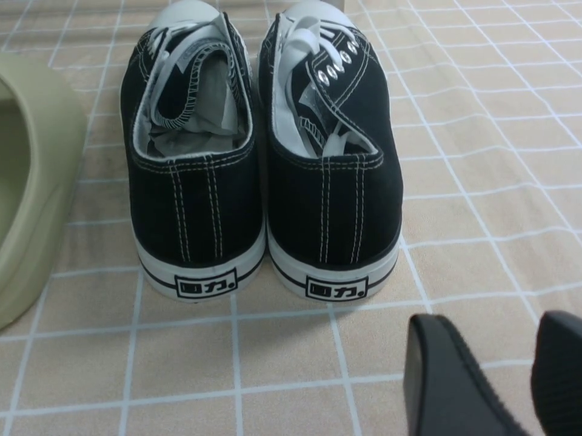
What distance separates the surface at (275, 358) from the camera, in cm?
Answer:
Maybe 25.6 cm.
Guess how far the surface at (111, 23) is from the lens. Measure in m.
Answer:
It's roughly 0.560 m from the lens.
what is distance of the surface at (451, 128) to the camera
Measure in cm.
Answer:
Roughly 40.1 cm.
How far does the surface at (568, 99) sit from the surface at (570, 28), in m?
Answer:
Estimated: 0.132 m.
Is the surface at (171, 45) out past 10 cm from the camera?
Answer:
yes
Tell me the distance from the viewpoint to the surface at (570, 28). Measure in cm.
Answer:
Somewhere near 51.1 cm.
